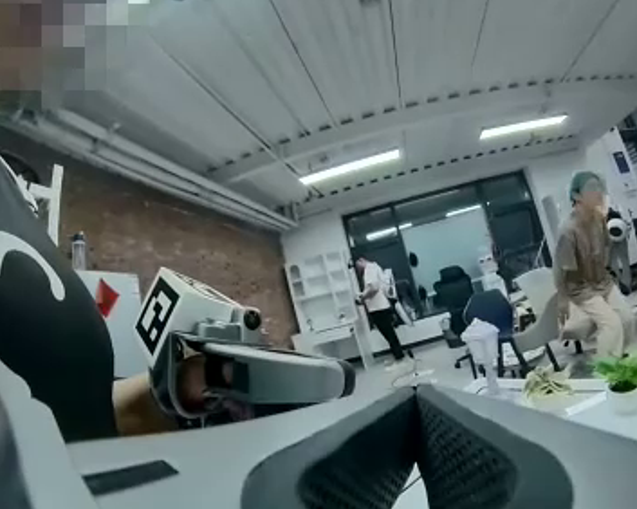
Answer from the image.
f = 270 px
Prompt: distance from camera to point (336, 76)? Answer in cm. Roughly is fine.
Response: 222 centimeters

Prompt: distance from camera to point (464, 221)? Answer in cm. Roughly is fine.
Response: 432 centimeters

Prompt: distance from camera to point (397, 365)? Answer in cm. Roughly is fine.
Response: 361 centimeters

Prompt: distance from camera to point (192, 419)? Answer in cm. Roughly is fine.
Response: 19 centimeters

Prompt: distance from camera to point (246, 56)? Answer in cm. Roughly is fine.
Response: 191 centimeters

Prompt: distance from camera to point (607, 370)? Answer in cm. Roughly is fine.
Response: 24 centimeters

